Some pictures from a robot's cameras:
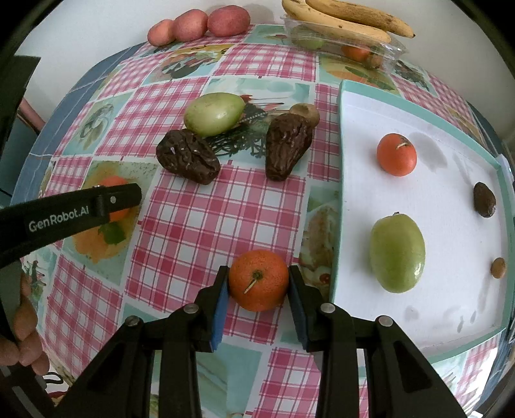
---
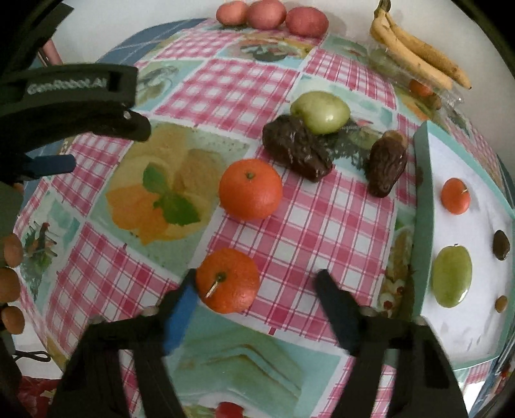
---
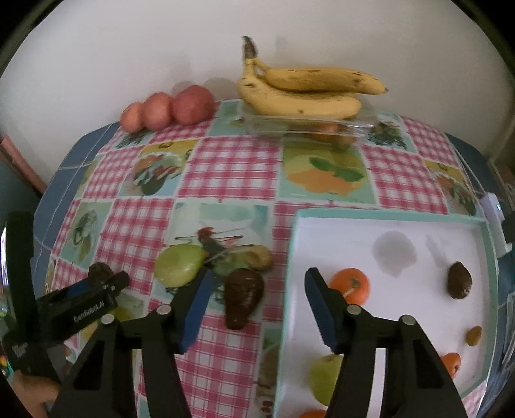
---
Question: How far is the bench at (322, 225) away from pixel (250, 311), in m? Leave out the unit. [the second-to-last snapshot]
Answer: 0.075

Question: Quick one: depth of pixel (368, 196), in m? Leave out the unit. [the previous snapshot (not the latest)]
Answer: 0.137

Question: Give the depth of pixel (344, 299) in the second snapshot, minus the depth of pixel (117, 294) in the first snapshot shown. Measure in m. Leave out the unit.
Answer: -0.046

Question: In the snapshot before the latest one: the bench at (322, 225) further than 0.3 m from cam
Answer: No.

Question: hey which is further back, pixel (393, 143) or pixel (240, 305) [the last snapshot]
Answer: pixel (393, 143)

